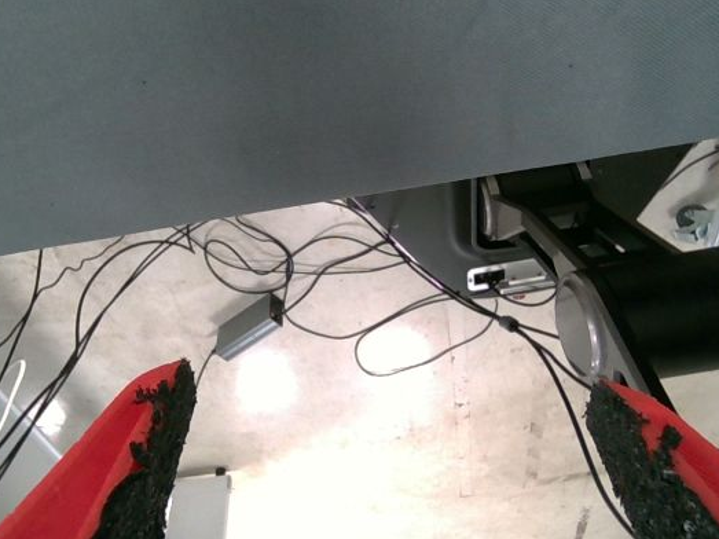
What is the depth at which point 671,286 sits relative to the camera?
0.516 m

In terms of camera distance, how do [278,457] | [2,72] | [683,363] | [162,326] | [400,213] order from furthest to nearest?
1. [278,457]
2. [162,326]
3. [400,213]
4. [683,363]
5. [2,72]

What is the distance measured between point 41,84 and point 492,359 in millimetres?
1652

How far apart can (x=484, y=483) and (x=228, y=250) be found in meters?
1.540

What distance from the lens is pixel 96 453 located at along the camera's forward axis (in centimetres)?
7.0

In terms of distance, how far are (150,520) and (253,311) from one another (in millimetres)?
1396

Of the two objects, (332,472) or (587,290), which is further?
(332,472)

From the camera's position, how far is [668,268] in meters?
0.533

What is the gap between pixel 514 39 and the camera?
19.4 centimetres

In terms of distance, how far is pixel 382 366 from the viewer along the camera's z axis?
1681 millimetres

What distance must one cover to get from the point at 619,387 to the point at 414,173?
15.0 centimetres

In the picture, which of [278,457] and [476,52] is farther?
[278,457]

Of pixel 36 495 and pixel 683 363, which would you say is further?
pixel 683 363

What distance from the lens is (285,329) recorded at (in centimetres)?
153.4

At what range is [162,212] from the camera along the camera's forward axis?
225mm

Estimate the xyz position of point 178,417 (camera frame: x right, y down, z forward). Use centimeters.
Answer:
(-3.0, 2.5, 8.8)

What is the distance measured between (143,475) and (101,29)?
0.162 meters

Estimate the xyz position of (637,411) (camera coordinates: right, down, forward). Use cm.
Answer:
(4.3, 2.2, 8.4)

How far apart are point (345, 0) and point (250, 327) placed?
1.285m

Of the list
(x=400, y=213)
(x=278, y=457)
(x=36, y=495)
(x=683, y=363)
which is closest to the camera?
(x=36, y=495)

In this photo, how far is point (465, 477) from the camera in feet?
7.182

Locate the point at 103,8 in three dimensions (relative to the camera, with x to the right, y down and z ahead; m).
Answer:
(-0.085, -0.087, 0.172)

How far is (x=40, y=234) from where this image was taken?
22.6cm
